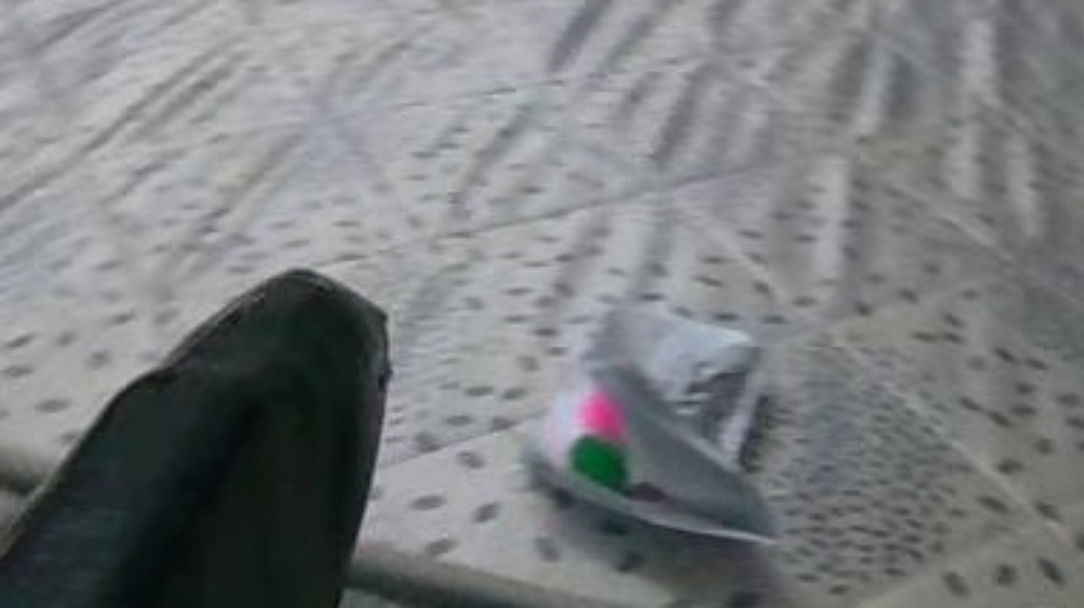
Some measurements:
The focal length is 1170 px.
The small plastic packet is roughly 6.0 cm across.
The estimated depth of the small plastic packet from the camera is 31.2 cm.
